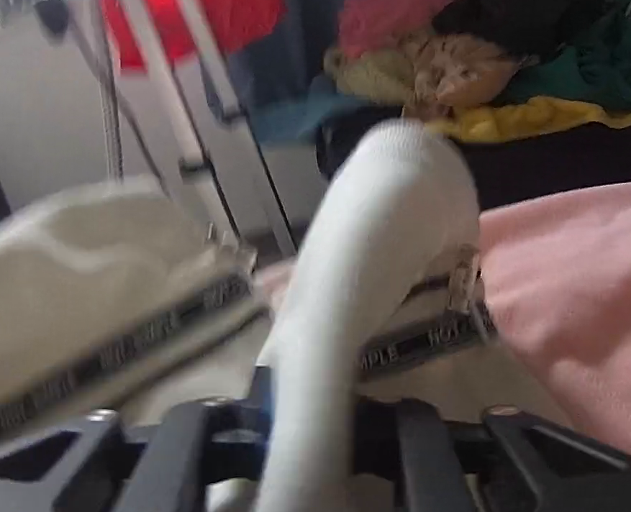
(1) Q: distance between pixel (546,480) and pixel (554,214) in inches?
Solution: 9.2in
(2) Q: distance between pixel (310,109) and pixel (364,14) in inches?
Solution: 8.9in
(3) Q: distance between pixel (84,294) and pixel (552,140) in inches?
Solution: 29.8in
(4) Would you say pixel (554,214) lies more than 20in from where the camera is? Yes or no?
Solution: No
(5) What's the range from the camera to pixel (552,140) in inches?
Solution: 30.0in
(6) Please identify which of pixel (364,14) and pixel (27,229) is nearest the camera.
Solution: Pixel (27,229)
